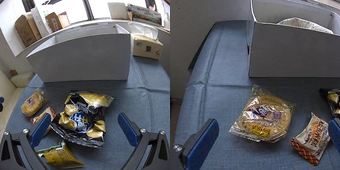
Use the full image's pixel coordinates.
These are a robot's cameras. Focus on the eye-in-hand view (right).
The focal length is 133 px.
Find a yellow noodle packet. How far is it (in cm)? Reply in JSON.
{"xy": [264, 115], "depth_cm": 19.9}
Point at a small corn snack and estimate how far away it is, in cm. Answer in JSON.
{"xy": [311, 139], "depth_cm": 18.5}
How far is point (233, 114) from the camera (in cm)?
20.6
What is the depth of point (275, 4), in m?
0.344
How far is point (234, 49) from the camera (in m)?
0.321
